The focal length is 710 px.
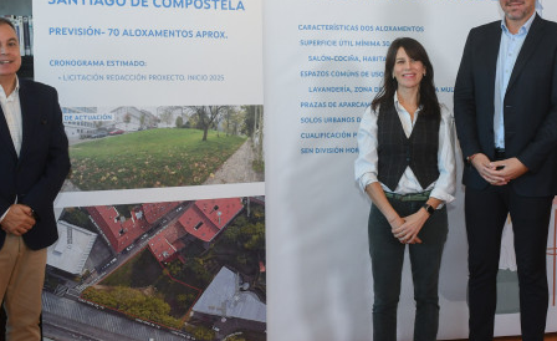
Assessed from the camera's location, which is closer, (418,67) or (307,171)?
(418,67)

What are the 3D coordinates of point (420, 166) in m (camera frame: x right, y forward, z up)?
(0.68, 3.31, 0.02)

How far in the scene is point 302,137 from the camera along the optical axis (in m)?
4.09

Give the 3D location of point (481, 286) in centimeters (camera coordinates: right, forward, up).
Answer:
(102, 347, -58)

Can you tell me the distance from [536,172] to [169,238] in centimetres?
191

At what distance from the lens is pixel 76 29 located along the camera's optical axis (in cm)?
365

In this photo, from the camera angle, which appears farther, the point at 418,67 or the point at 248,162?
the point at 248,162

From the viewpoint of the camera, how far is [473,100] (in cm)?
346

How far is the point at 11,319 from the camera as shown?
3.39 meters

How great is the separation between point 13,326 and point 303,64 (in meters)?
2.00

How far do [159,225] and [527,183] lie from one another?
1895mm

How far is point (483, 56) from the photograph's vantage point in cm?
341

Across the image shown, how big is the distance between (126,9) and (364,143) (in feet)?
4.66

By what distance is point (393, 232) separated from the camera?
3.29 m

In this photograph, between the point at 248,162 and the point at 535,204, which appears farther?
the point at 248,162

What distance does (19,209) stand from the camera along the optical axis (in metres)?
3.21

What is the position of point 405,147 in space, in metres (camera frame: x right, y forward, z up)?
(0.60, 3.31, 0.11)

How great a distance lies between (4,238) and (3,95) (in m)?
0.64

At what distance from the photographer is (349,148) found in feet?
13.5

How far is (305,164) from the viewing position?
4105mm

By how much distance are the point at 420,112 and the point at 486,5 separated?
1226mm
